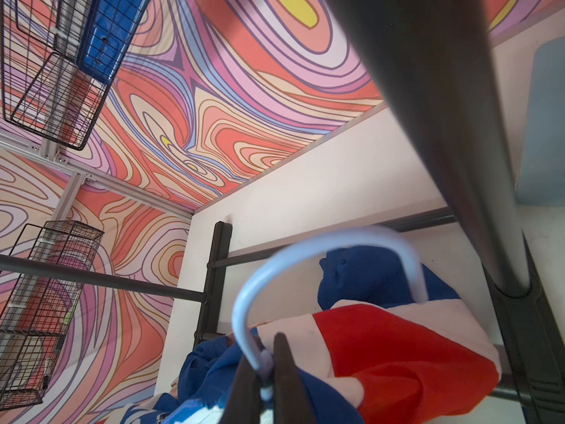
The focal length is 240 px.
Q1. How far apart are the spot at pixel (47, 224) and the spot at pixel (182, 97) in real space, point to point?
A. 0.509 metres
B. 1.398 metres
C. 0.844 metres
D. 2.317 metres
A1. A

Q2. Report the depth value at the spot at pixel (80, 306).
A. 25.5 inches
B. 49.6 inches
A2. A

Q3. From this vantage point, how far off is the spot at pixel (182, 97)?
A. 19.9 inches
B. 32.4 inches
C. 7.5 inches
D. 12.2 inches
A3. A

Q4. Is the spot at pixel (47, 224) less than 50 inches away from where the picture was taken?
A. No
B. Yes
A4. B

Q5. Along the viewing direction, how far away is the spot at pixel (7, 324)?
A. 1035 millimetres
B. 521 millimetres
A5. B

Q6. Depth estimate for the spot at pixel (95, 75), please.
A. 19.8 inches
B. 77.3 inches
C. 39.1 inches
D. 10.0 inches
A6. D

